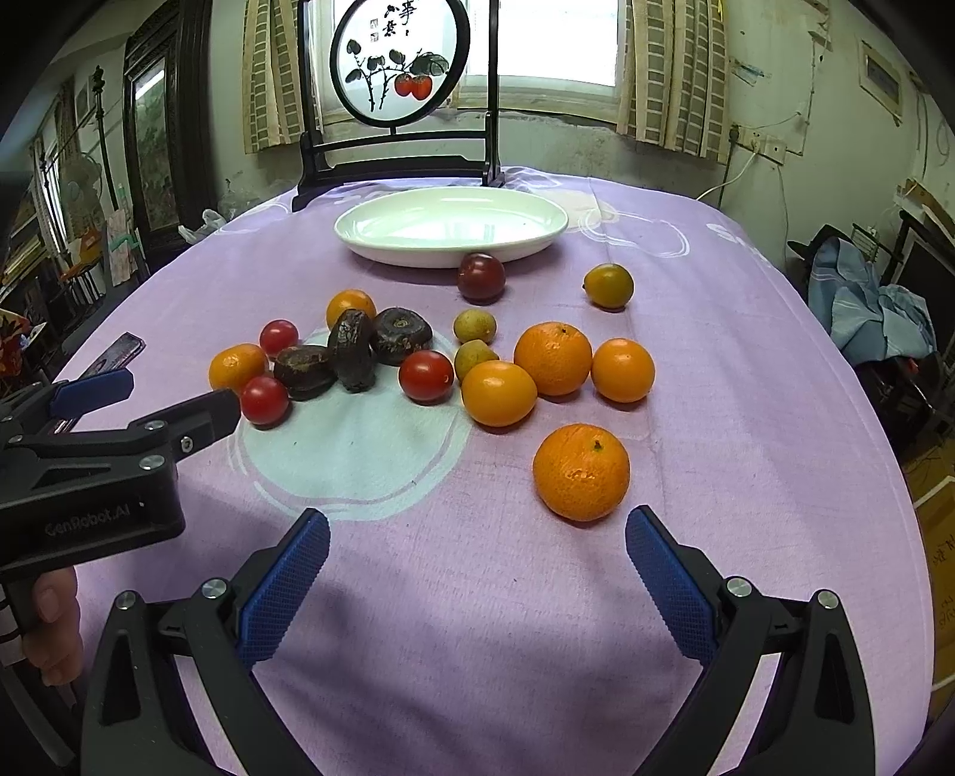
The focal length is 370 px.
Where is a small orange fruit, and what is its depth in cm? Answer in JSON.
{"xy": [582, 464], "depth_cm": 14.5}
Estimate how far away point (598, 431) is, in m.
0.156
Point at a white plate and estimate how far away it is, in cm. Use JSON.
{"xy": [419, 227], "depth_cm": 39.9}
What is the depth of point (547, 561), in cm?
14.6
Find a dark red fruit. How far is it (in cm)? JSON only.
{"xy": [482, 279], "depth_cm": 27.2}
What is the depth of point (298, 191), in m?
0.527
